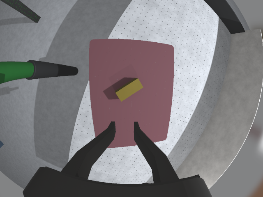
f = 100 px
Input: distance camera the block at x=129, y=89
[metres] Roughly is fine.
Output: 0.38 metres
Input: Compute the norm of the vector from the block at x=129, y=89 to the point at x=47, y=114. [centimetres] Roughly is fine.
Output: 120 centimetres
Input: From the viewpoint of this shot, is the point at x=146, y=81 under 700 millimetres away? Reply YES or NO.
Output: YES
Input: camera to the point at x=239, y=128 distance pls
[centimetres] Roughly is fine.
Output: 35 centimetres
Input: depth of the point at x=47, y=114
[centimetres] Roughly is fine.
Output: 97 centimetres
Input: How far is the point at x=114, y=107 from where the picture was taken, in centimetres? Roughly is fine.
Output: 43 centimetres
